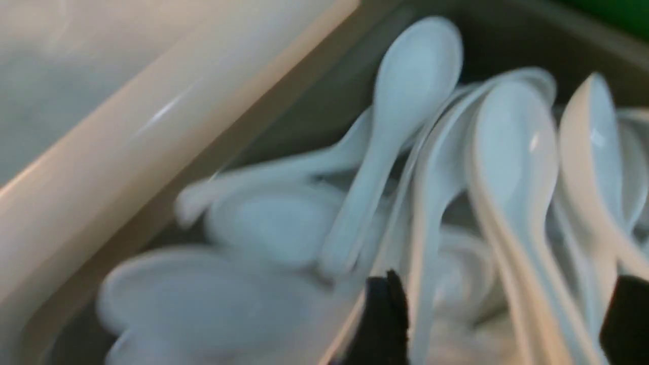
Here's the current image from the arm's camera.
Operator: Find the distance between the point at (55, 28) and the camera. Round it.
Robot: Its depth is about 37 cm.
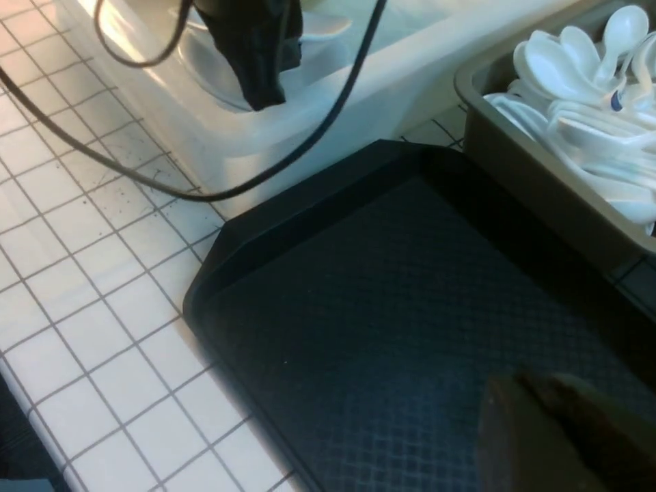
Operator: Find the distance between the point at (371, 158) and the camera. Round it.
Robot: Its depth is about 53 cm.
